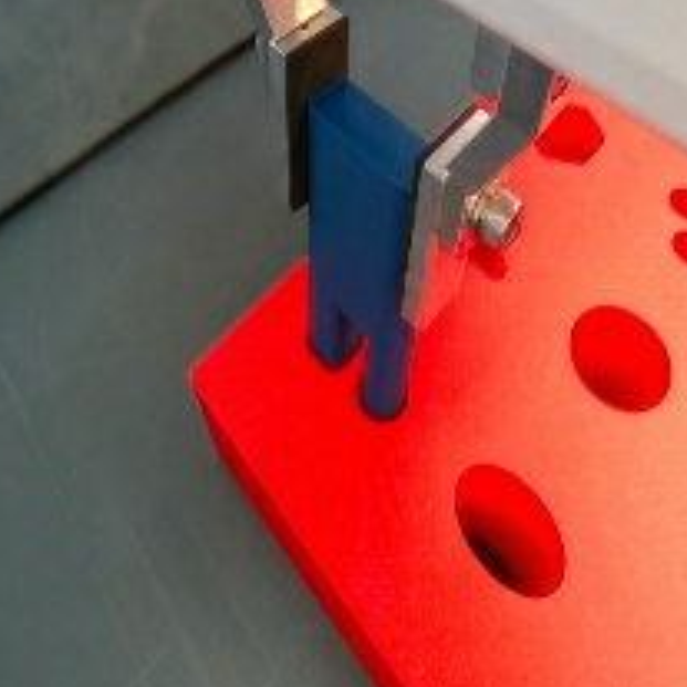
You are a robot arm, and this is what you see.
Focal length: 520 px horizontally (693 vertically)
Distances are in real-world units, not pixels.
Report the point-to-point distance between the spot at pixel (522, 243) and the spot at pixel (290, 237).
roughly 5.0 inches
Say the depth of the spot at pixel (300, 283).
Roughly 8.3 inches.
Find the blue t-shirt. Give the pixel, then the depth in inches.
I'd need a view that shows the blue t-shirt, and this one doesn't.
